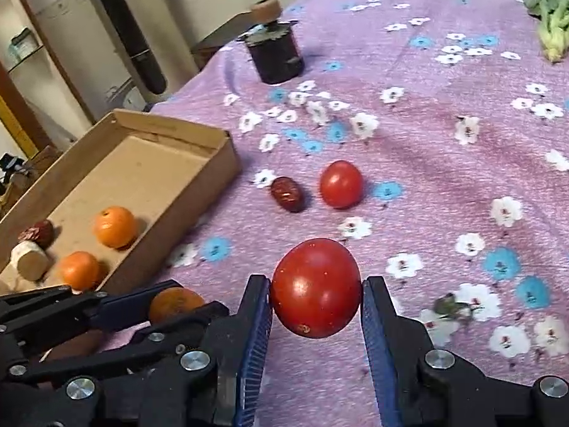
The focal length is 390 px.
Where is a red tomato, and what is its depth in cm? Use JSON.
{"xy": [316, 287], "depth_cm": 11.1}
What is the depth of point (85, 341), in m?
0.21
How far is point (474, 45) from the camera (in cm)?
38.0
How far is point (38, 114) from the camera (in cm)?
170.0
